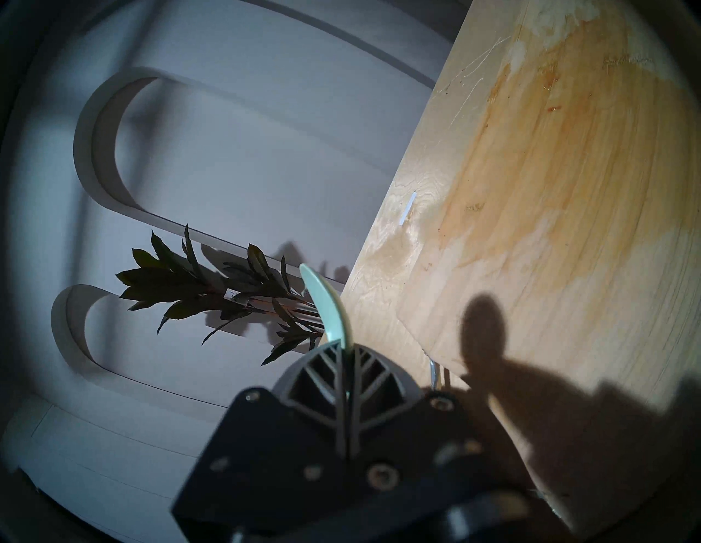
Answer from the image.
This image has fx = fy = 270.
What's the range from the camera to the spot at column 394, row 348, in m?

0.254 m

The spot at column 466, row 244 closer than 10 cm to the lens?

No

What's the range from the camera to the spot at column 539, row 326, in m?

0.115 m

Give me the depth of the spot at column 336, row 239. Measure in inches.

68.9 in

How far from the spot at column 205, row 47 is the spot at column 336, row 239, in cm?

129.6 cm

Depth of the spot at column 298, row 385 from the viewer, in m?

0.085 m

